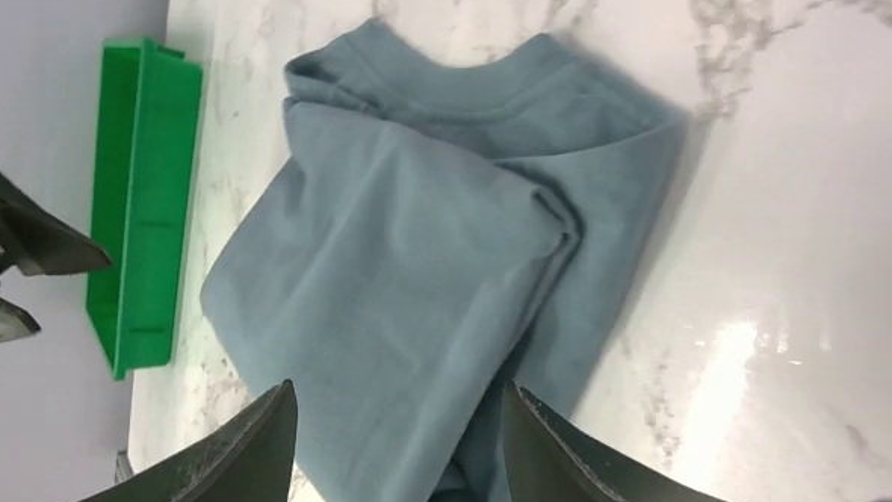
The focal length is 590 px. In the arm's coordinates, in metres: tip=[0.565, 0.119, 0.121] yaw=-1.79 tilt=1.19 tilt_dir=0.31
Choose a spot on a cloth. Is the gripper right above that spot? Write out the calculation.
Cloth: pixel (436, 251)
Going straight down, the gripper lands at: (628, 386)
Error right in the image ≈ -0.067 m
Error up in the image ≈ 0.055 m
Image right, in the arm's axes = (cos(yaw), sin(yaw)) = (cos(-1.79), sin(-1.79)) = (-0.217, -0.976)
Image up, in the arm's axes = (-sin(yaw), cos(yaw)) = (0.976, -0.217)
Move = error right × image right + error up × image up = -0.067 × (-0.217, -0.976) + 0.055 × (0.976, -0.217) = (0.068, 0.053) m
Goal = tip + move = (0.565, 0.119) + (0.068, 0.053) = (0.633, 0.172) m
Length of the move = √(0.068² + 0.053²) = 0.086 m
Lined up (within 0.02 m)? 0.086 ≥ 0.02, so no
